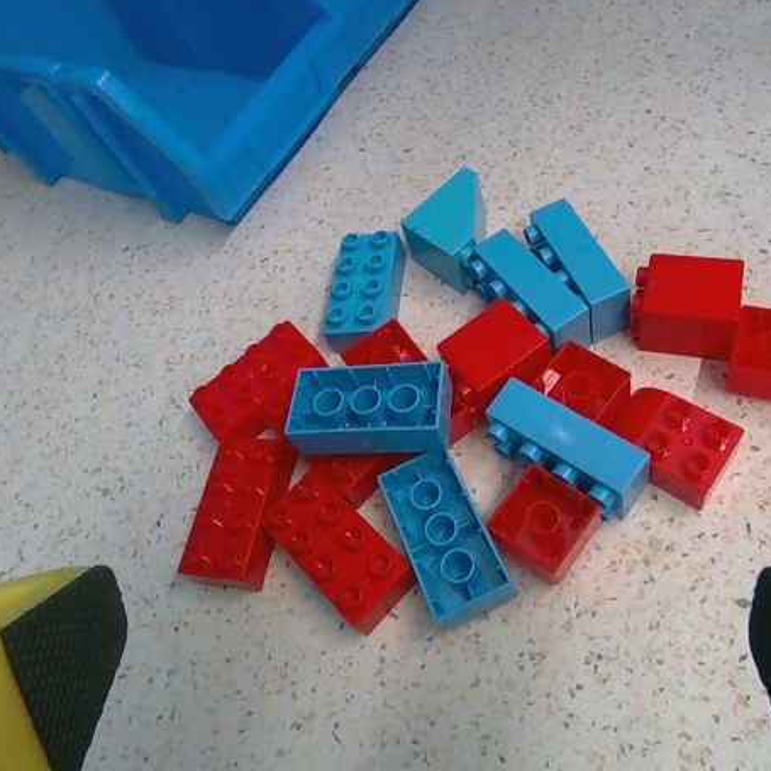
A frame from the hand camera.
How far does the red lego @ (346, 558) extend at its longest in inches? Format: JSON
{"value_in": 2.6}

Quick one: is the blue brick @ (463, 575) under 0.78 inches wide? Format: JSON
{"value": false}

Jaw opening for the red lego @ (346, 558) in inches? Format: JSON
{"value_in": 1.2}

